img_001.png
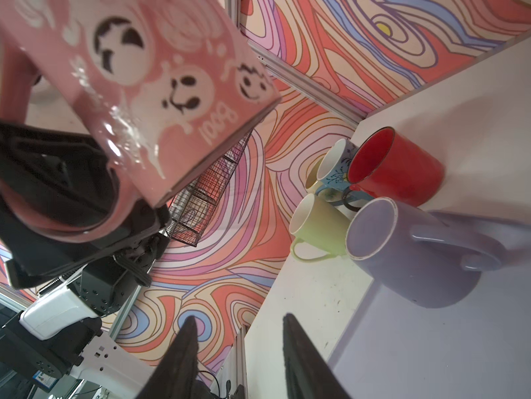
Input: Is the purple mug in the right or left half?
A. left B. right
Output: B
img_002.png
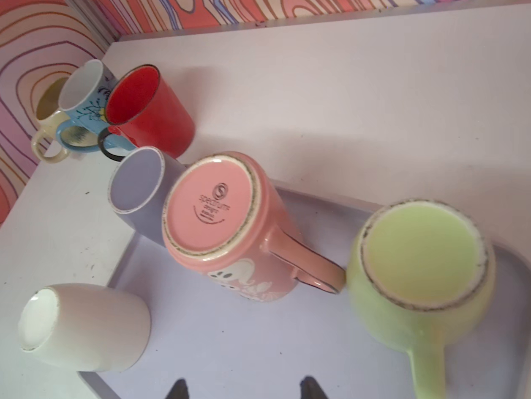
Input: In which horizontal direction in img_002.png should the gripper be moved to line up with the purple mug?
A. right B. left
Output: B
